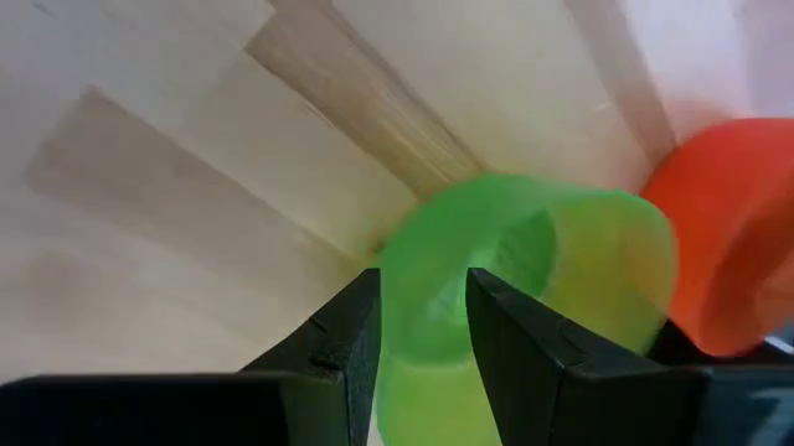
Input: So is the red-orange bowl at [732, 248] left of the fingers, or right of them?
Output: Right, that's it.
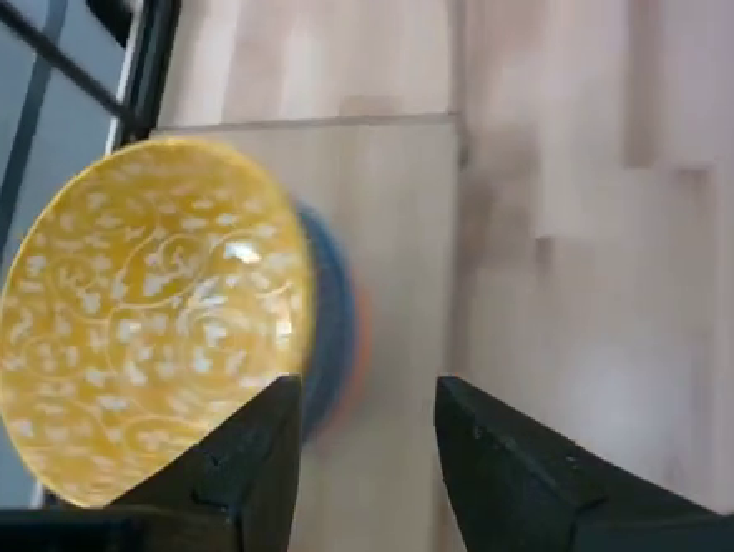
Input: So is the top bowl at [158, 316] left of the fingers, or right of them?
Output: Left, that's it.
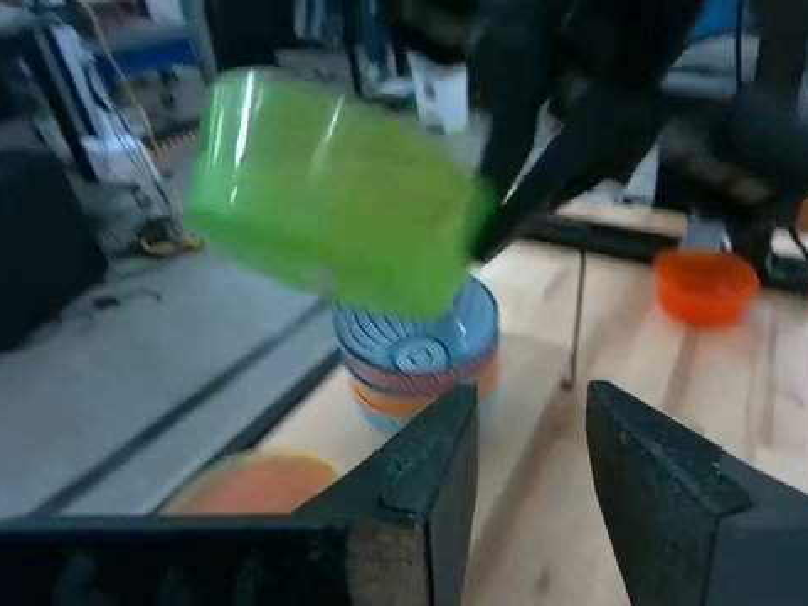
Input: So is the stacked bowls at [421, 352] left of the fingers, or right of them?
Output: Left, that's it.
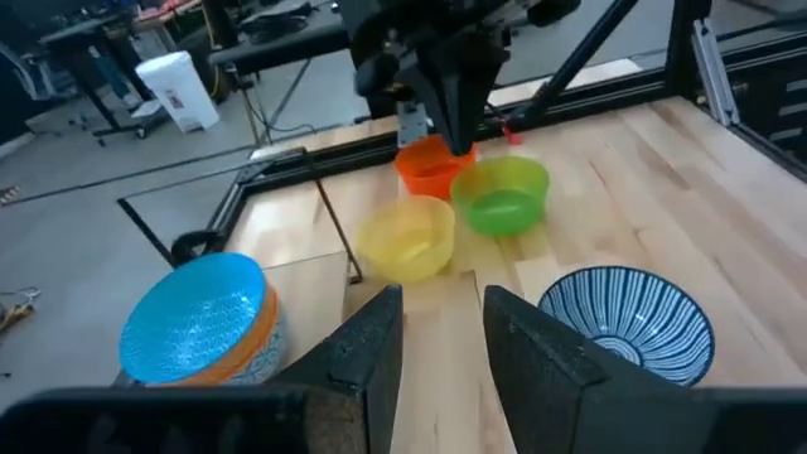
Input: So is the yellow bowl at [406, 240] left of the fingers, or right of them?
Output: Left, that's it.
